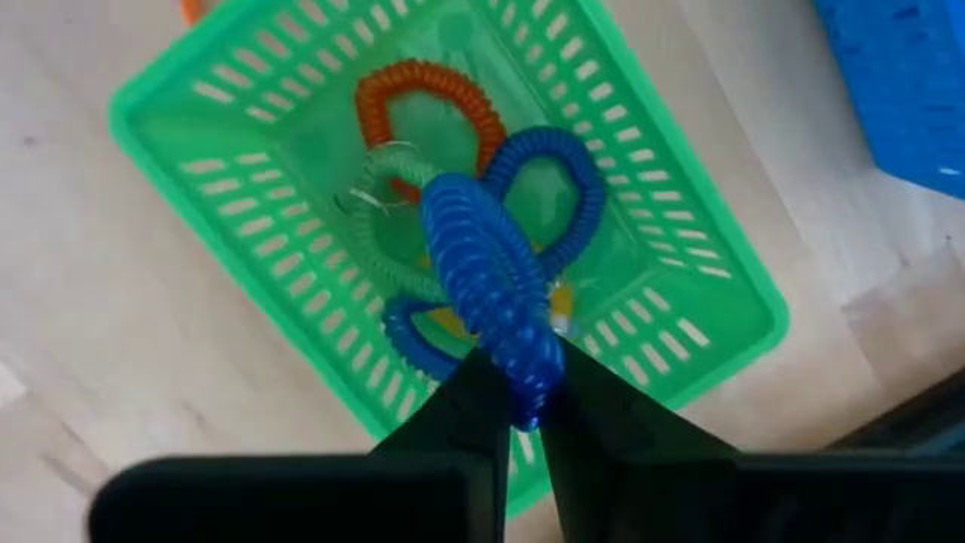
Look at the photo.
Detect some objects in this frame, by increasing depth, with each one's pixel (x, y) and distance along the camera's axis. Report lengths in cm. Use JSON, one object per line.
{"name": "blue plastic basket", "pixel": [902, 62], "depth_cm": 14.1}
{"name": "green spiral coil wristband", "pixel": [403, 162], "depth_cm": 15.4}
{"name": "green plastic basket", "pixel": [248, 125], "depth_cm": 15.5}
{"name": "orange spiral coil wristband", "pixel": [374, 92], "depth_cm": 16.2}
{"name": "yellow plastic object", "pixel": [561, 297], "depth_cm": 18.0}

